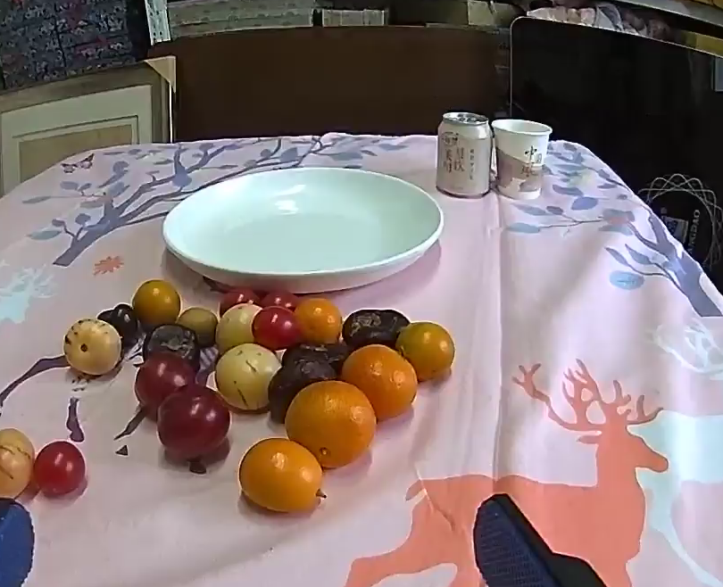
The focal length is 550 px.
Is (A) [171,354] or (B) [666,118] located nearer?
(A) [171,354]

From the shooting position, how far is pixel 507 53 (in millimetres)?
1254

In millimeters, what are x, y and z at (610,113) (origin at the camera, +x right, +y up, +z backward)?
(618, 438, -1191)

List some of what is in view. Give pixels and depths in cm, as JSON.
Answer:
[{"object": "yellow fruit", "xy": [4, 464], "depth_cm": 23.5}, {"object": "empty white plate", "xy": [303, 227], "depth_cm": 54.7}, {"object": "small red fruit", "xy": [59, 467], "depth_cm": 25.2}]

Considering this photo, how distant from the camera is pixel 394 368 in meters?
0.311

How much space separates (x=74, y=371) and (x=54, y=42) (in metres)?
1.501

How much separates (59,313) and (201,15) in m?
1.195

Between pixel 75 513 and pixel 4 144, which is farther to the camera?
pixel 4 144

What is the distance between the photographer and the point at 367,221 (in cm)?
55.5

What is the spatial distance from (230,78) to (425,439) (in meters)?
1.267

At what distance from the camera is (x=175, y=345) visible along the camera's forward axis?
0.351 metres

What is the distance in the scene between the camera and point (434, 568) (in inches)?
9.08

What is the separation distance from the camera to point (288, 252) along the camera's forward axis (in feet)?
1.629

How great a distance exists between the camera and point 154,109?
4.349 feet

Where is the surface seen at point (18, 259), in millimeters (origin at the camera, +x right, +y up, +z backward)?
(-360, 44, -502)

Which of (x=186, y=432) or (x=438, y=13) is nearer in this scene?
(x=186, y=432)

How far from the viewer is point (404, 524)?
25.2cm

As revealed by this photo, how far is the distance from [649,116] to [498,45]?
0.409 meters
